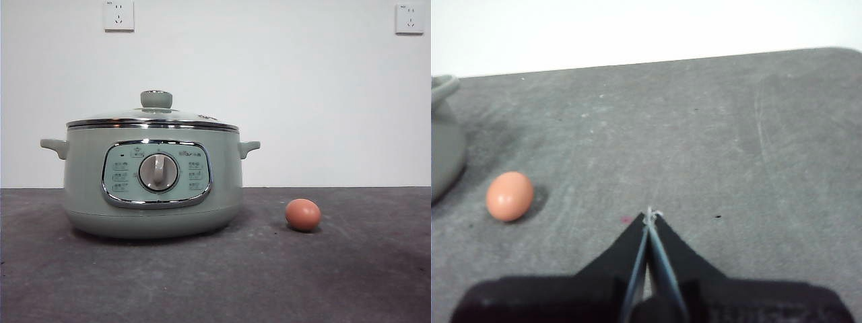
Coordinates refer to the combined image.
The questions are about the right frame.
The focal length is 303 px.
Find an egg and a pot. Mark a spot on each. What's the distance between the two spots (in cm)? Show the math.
Egg: at (509, 195), depth ~ 29.0 cm
Pot: at (443, 141), depth ~ 32.6 cm
Offset in the image plane ~ 10.2 cm
Depth offset = 32.6 - 29.0 = 3.6 cm
Total distance = sqrt(offset in the image plane**2 + depth offset**2) = sqrt(10.2**2 + 3.6**2) = 10.8 cm
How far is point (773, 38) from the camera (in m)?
0.681
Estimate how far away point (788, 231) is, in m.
0.266
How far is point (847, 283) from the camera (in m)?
0.221
